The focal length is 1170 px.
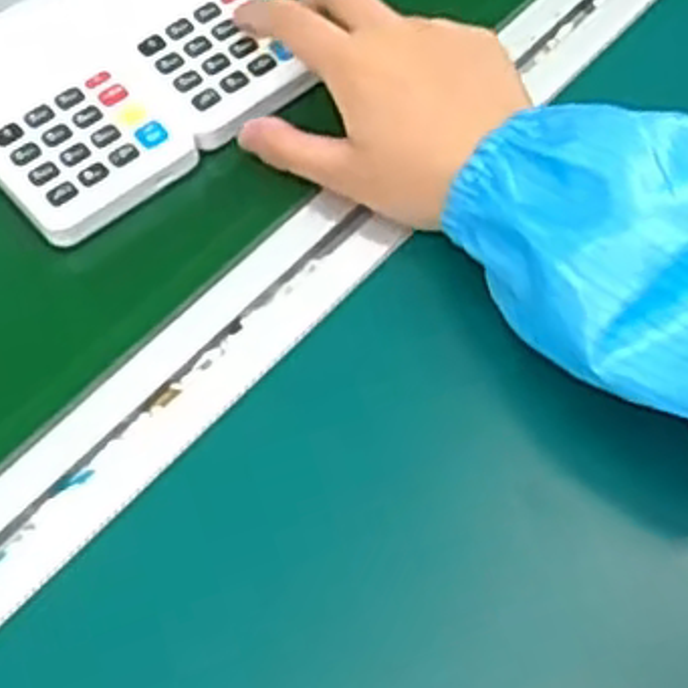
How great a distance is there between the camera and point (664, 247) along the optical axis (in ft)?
1.236

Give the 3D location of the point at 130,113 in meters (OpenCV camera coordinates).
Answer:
(-0.086, -0.093, 0.486)

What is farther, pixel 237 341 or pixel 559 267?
pixel 237 341

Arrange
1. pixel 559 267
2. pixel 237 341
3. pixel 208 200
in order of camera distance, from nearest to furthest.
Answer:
pixel 559 267 → pixel 237 341 → pixel 208 200

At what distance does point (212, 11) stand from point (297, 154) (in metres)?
0.085

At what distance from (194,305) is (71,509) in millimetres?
91

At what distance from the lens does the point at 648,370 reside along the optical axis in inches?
14.84

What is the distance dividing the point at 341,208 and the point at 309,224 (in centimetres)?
1.5

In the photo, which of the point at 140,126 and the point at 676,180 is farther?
the point at 140,126

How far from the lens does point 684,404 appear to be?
37.2cm

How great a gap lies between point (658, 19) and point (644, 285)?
0.302 m

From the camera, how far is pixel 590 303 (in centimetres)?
38.6

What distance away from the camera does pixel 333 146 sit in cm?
46.5

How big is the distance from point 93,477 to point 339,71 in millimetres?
176

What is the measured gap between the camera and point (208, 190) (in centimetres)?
51.1

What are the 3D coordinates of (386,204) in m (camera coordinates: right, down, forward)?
(0.017, -0.055, 0.462)

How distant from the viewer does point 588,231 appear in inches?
15.30

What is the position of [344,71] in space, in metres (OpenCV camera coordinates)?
(0.000, -0.104, 0.448)

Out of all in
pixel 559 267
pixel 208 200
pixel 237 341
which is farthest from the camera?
pixel 208 200

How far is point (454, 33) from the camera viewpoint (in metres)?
0.453

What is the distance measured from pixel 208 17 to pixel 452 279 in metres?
0.163

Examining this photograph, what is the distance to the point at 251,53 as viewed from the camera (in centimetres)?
50.0
